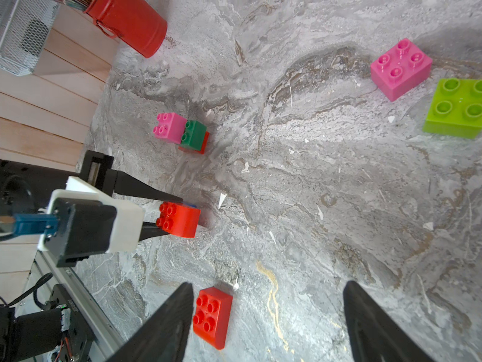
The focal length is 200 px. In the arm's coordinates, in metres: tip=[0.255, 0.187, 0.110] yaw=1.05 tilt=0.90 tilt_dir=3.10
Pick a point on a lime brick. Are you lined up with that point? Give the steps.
Lime brick: pixel (461, 106)
Where the gripper would land if lowered straight down: (329, 271)
Offset right in the image ≈ 0.107 m
Offset up in the image ≈ 0.109 m
Image right, in the arm's axes = (cos(yaw), sin(yaw)) = (cos(1.05), sin(1.05)) = (0.498, 0.867)
Image up, in the arm's axes = (-sin(yaw), cos(yaw)) = (-0.867, 0.498)
Move = offset right * image right + offset up * image up = 0.107 * (0.498, 0.867) + 0.109 * (-0.867, 0.498) = (-0.041, 0.147) m
Target = tip + move = (0.255, 0.187) + (-0.041, 0.147) = (0.214, 0.334) m
Length of the move = sqrt((-0.041)^2 + 0.147^2) = 0.153 m
Lined up (within 0.02 m)? 0.153 >= 0.02, so no
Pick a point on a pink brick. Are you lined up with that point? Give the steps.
Pink brick: pixel (400, 69)
Where the gripper would land if lowered straight down: (329, 271)
Offset right in the image ≈ 0.077 m
Offset up in the image ≈ 0.147 m
Image right, in the arm's axes = (cos(yaw), sin(yaw)) = (cos(1.05), sin(1.05)) = (0.498, 0.867)
Image up, in the arm's axes = (-sin(yaw), cos(yaw)) = (-0.867, 0.498)
Move = offset right * image right + offset up * image up = 0.077 * (0.498, 0.867) + 0.147 * (-0.867, 0.498) = (-0.089, 0.140) m
Target = tip + move = (0.255, 0.187) + (-0.089, 0.140) = (0.166, 0.327) m
Length of the move = sqrt((-0.089)^2 + 0.140^2) = 0.166 m
Lined up (within 0.02 m)? 0.166 >= 0.02, so no
